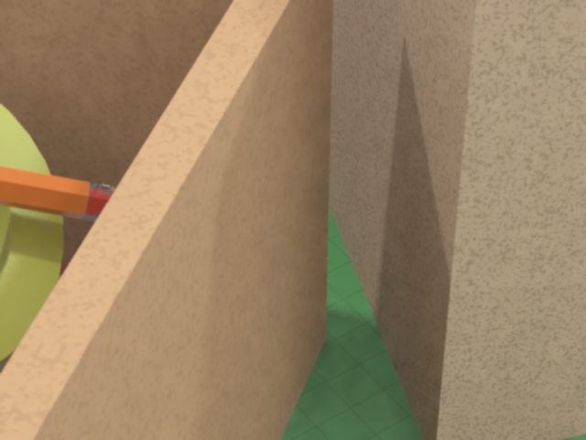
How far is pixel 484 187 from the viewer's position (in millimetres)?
479

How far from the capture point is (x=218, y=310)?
45.8 cm

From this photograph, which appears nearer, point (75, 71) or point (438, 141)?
point (438, 141)

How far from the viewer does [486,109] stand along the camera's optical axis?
18.10 inches

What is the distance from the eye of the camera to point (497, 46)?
0.446 m

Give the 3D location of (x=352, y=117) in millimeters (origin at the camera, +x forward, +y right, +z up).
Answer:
(587, 20, 35)

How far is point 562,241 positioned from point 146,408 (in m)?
0.148

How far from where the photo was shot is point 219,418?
1.591 ft

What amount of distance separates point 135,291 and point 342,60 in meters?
0.217

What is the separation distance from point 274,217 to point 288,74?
1.74 inches

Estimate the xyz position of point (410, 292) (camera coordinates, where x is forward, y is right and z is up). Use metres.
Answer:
(0.551, 0.038, -0.023)

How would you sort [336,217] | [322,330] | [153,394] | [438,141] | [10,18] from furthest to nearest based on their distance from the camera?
[336,217] > [322,330] > [10,18] > [438,141] > [153,394]

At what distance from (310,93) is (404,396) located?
128mm

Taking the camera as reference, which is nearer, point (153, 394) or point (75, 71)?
point (153, 394)

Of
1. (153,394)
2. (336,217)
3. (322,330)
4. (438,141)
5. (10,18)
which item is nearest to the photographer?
(153,394)

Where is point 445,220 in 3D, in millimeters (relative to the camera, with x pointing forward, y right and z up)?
(496, 44, 0)

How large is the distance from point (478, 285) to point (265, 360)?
0.069 metres

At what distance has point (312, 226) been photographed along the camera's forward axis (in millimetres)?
542

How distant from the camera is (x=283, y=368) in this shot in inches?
21.55

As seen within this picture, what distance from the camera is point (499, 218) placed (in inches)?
19.26

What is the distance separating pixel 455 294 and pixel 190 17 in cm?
11.2

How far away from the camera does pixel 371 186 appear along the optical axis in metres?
0.578

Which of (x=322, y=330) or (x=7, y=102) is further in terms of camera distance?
(x=322, y=330)
